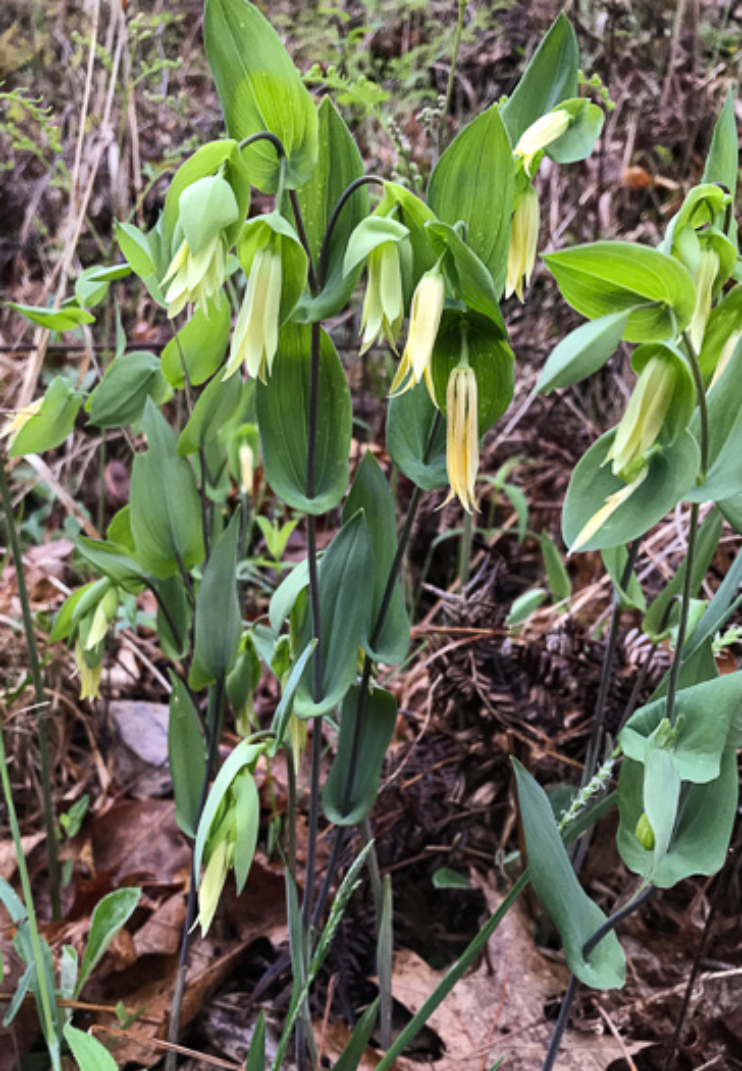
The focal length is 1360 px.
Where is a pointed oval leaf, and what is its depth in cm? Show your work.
Location: (294, 423)
Edge pixels: (300, 325), (310, 513)
Span in pixels = √((310 − 300)² + (513 − 325)²) = 188 px
Physical span ≈ 3.9 cm
Depth = focal length × physical span / span in pixels = 1360 × 3.9 / 188 = 28.2 cm
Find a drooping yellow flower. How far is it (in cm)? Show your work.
Location: (461, 435)
Edge pixels: (463, 364), (469, 513)
Span in pixels = √((469 − 463)² + (513 − 364)²) = 149 px
Physical span ≈ 2.8 cm
Depth = focal length × physical span / span in pixels = 1360 × 2.8 / 149 = 25.6 cm
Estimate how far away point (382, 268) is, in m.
0.247
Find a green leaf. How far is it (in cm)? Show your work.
Location: (565, 892)
Edge pixels: (514, 759), (606, 988)
Span in pixels = √((606 − 514)² + (988 − 759)²) = 247 px
Physical span ≈ 4.8 cm
Depth = focal length × physical span / span in pixels = 1360 × 4.8 / 247 = 26.4 cm
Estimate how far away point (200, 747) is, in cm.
32.6
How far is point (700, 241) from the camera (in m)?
0.243
